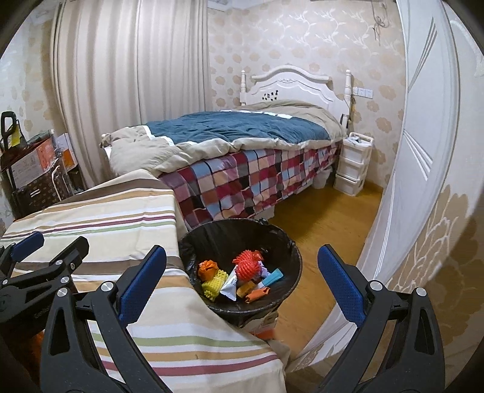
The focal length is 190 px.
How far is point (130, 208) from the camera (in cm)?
38.8
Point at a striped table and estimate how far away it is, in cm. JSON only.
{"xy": [121, 217], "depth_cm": 35.8}
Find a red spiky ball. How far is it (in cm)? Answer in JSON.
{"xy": [246, 267], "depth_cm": 39.6}
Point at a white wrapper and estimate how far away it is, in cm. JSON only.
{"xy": [230, 284], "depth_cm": 38.8}
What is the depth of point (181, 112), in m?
2.161
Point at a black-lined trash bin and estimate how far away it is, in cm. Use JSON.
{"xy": [212, 238], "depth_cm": 45.1}
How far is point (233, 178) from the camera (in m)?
0.786
